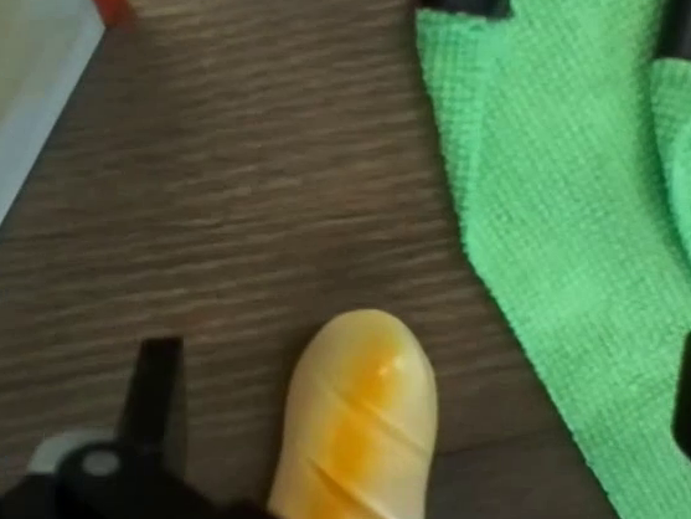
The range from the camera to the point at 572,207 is 191 millimetres.
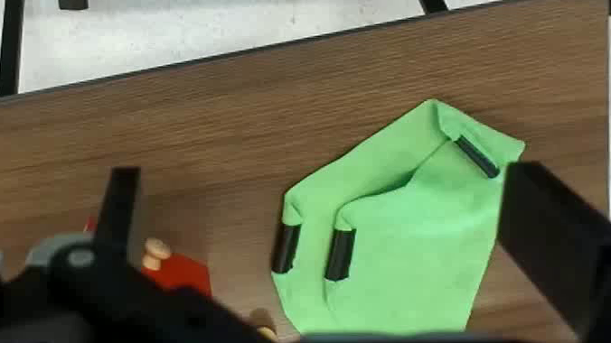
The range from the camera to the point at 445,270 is 621 millimetres.
